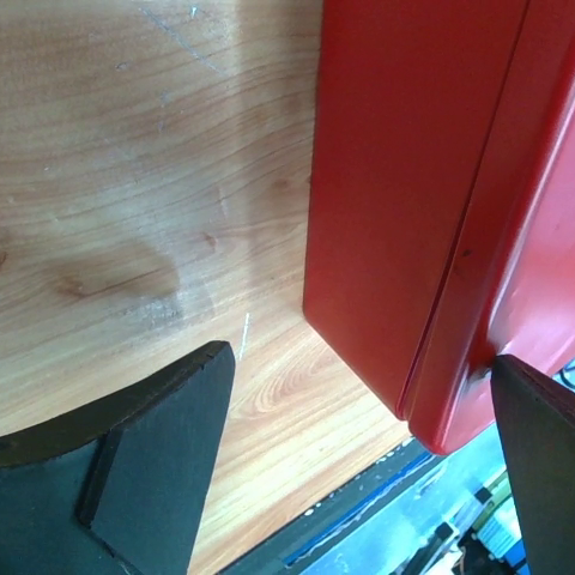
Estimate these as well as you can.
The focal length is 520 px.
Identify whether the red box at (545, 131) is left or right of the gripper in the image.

Right

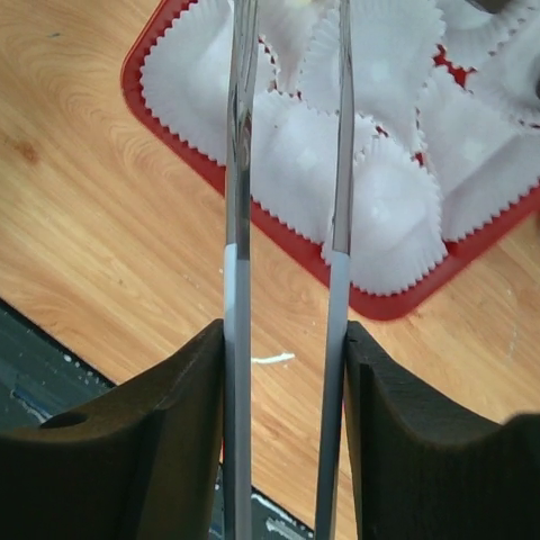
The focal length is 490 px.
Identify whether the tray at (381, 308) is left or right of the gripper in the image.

Right

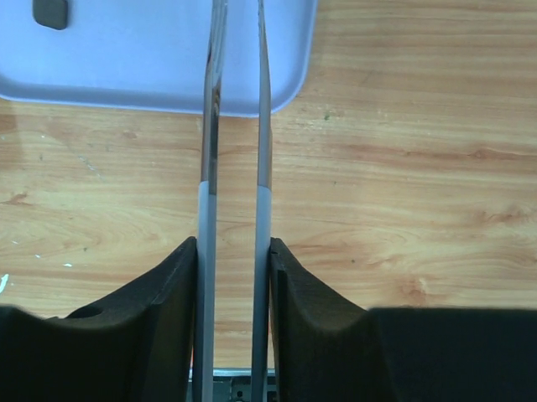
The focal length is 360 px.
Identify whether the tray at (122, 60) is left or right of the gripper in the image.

Left

